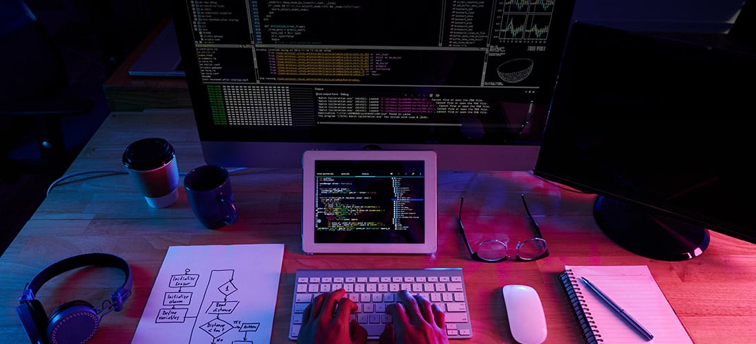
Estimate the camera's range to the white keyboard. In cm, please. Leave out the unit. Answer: 85.1
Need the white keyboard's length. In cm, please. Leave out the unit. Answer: 27.1
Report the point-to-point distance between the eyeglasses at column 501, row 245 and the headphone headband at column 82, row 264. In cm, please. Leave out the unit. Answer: 71.5
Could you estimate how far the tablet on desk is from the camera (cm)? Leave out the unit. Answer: 93.2
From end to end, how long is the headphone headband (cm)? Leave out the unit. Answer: 16.8
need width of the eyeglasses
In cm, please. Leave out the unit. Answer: 14.8
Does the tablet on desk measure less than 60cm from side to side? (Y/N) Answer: Y
